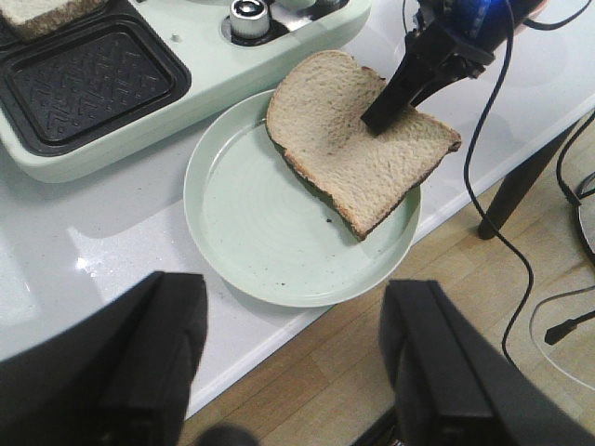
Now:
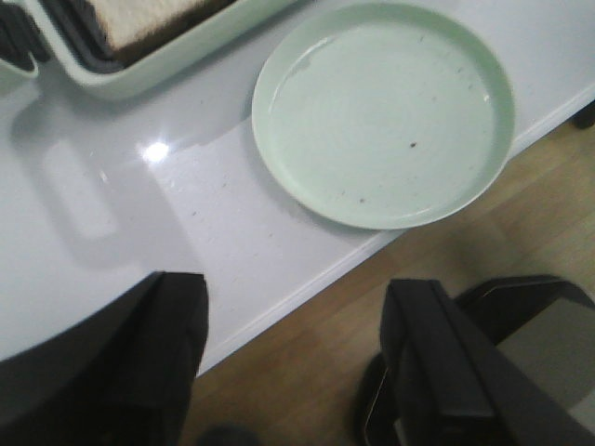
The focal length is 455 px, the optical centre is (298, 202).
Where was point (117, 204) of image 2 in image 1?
[41, 286]
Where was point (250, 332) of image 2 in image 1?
hidden
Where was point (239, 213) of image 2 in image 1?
hidden
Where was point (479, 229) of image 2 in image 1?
hidden
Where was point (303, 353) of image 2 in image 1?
out of view
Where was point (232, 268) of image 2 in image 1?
hidden
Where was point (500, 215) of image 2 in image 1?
hidden
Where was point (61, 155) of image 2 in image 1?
out of view
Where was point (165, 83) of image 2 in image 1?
[104, 173]
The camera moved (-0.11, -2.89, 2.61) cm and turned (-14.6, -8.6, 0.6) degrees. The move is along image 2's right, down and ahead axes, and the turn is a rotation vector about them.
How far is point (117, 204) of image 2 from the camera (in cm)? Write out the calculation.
In image 1: (41, 286)
Lens distortion: small
Without the rotation = (41, 286) rotated by (14.6, 8.6, -0.6) degrees = (128, 169)
Disparity in y = 169 - 204 = -35 px
Pixels from centre = 169 - 202 = -33 px
Depth = (focal length × move down - pixels from centre × move ahead) / disparity = (455 × (-2.89) - (-33) × 2.61) / (-35) = (-1314.95 - (-86.13)) / (-35) = -1228.82 / (-35) = 35.1 cm
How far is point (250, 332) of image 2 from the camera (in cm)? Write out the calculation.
In image 1: hidden, so can't triangulate
Depth ≈ 31.1 cm
